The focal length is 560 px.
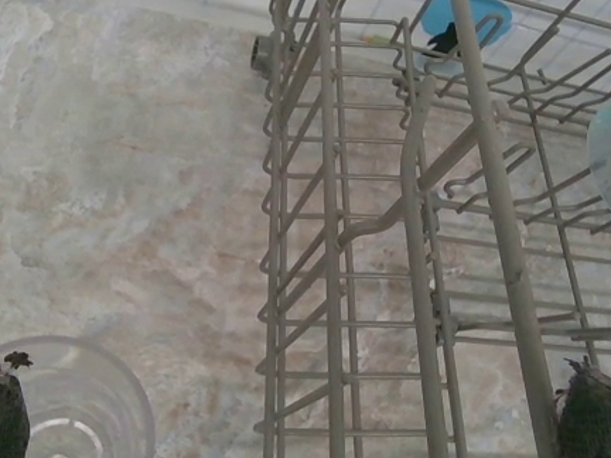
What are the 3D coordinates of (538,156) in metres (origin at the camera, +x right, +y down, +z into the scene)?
(0.205, -0.065, 0.493)

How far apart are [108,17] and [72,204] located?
0.546 feet

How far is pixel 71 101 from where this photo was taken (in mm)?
374

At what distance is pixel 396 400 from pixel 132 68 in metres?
0.296

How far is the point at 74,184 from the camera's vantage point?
13.68 inches

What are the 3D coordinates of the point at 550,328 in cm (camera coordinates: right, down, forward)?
(17.4, 7.1, 40.1)

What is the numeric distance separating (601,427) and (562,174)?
45.1 centimetres

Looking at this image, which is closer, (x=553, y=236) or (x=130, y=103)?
(x=130, y=103)

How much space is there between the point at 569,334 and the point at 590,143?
152mm

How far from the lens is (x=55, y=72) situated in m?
0.381

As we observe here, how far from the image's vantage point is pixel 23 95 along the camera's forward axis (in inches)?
14.38

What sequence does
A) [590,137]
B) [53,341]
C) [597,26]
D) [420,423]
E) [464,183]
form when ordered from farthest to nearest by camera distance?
1. [597,26]
2. [464,183]
3. [420,423]
4. [590,137]
5. [53,341]

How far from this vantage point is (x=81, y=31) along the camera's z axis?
40.4cm

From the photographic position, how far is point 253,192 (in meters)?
0.386

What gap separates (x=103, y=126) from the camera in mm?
374

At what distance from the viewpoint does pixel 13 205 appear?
32.9 cm

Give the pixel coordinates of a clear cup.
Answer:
[78,438]
